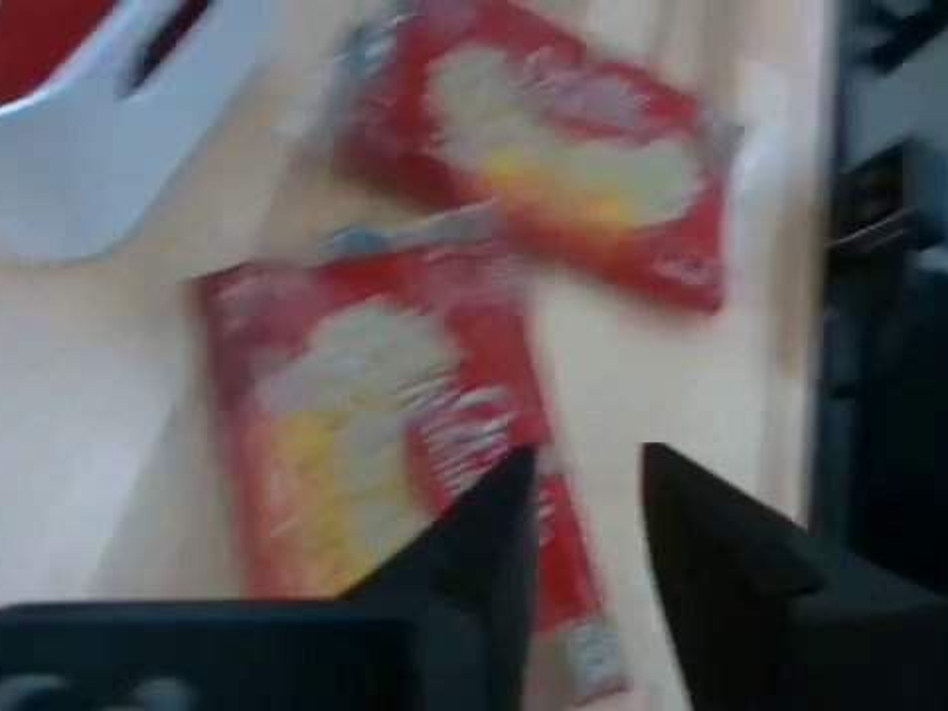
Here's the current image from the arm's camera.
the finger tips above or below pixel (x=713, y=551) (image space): Above
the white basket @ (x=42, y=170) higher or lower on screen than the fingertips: Higher
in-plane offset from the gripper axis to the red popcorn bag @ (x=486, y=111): Left 1.1 in, up 2.5 in
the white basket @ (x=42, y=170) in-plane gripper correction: Left 5.4 in, up 1.8 in
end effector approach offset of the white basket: 2.9 in
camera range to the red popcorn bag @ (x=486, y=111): 10.5 in
